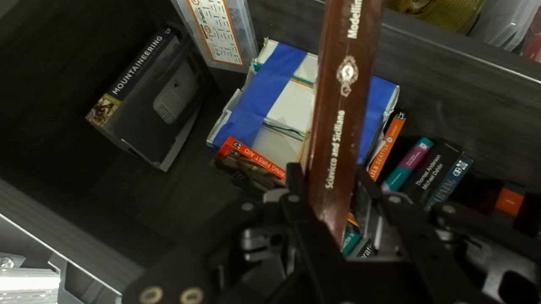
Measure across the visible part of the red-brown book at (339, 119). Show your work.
Real span ~ 2.5 cm
Endpoints: (312, 115), (363, 124)
Span in the image = sqrt((363 - 312)**2 + (124 - 115)**2) = 52 px
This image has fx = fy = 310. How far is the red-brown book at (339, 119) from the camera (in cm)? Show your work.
Depth = focal length * real span / span in the image = 310 * 2.5 / 52 = 14.9 cm
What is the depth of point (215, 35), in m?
0.47
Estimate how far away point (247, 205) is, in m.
0.12
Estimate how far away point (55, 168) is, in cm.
53.5
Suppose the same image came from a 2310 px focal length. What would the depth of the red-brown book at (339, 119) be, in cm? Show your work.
Depth = focal length * real span / span in the image = 2310 * 2.5 / 52 = 111.1 cm
